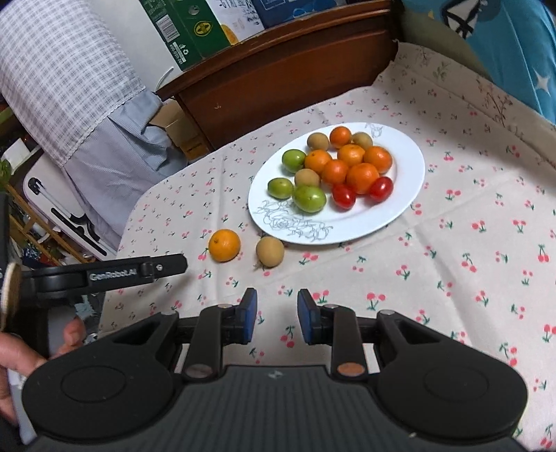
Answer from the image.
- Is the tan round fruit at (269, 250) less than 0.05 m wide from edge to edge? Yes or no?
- yes
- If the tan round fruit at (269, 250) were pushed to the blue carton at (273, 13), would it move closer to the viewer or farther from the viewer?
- farther
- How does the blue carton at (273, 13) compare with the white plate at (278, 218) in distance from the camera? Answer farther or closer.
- farther
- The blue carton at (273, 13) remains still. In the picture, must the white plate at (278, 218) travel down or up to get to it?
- up
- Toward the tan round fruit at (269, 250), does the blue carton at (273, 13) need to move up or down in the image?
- down
